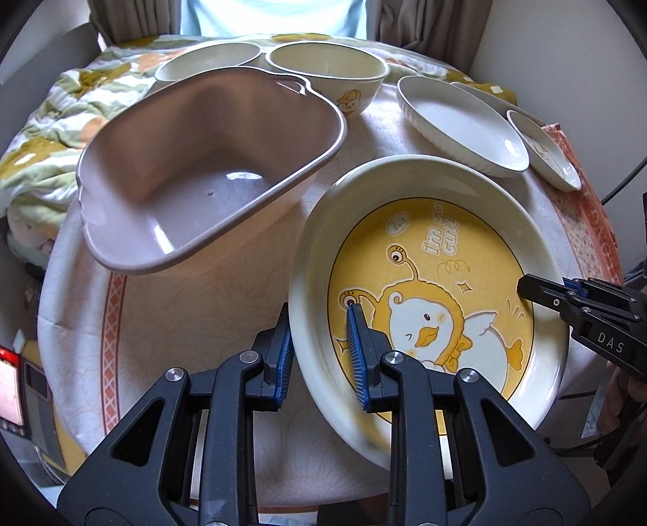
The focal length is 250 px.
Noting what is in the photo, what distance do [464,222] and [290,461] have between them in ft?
0.653

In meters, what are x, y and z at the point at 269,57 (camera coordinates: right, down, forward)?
(-0.052, -0.184, 0.179)

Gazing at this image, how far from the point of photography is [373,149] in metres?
0.221

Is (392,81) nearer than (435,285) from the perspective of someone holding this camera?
No

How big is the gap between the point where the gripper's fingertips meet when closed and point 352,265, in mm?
35

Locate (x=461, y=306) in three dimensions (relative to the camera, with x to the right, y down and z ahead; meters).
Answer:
(0.089, 0.036, 0.143)

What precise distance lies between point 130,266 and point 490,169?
28.5cm

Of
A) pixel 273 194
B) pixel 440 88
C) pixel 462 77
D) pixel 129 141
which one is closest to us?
pixel 273 194

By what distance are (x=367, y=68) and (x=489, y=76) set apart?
1385 millimetres

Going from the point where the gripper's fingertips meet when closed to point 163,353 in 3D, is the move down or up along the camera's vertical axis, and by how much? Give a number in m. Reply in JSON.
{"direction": "down", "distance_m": 0.024}

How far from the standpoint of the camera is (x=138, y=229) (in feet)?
0.444

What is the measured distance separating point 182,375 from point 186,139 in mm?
183

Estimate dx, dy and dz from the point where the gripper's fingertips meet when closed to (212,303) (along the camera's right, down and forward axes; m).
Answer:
(-0.066, -0.005, 0.003)

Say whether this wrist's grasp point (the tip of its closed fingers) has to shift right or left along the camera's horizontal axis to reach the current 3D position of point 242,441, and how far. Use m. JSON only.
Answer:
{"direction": "left", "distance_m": 0.021}

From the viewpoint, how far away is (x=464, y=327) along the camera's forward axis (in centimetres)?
13.6

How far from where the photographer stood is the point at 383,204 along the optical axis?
0.168 meters

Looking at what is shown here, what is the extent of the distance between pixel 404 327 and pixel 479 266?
0.080 meters

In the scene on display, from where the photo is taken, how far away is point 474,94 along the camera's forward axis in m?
0.290

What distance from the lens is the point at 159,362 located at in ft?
0.362

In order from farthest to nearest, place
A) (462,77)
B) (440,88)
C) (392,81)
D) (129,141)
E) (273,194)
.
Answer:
1. (462,77)
2. (392,81)
3. (440,88)
4. (129,141)
5. (273,194)

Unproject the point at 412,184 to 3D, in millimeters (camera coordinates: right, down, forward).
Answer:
(64, -49, 170)

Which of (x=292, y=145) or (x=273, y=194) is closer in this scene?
(x=273, y=194)

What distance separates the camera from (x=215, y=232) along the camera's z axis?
0.274ft

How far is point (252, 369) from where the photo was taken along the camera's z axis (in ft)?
0.245

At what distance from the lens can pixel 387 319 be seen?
13.4 centimetres

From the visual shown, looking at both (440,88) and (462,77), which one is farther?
(462,77)
